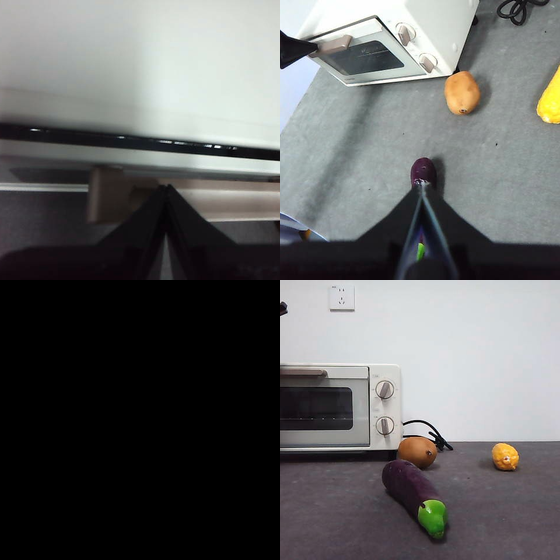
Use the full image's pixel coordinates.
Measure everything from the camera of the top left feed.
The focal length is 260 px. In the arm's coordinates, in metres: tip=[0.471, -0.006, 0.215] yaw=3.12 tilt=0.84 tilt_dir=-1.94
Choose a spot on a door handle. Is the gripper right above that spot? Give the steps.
Door handle: pixel (207, 201)
Where the gripper would land: (166, 203)
Error right in the picture ≈ 0.029 m
Error up in the picture ≈ 0.006 m
Picture right, in the arm's axes = (cos(yaw), sin(yaw)) = (cos(3.12), sin(3.12)) = (-1.000, 0.022)
Picture up, in the arm's axes = (-sin(yaw), cos(yaw)) = (-0.022, -1.000)
Move = error right · picture right + error up · picture up = 0.029 · (-1.000, 0.022) + 0.006 · (-0.022, -1.000) = (-0.029, -0.005) m
New position = tip + move = (0.471, -0.006) + (-0.029, -0.005) = (0.442, -0.011) m
Length of the move = √((-0.029)² + (-0.005)²) = 0.029 m
Lined up (within 0.02 m)? 0.029 ≥ 0.02, so no
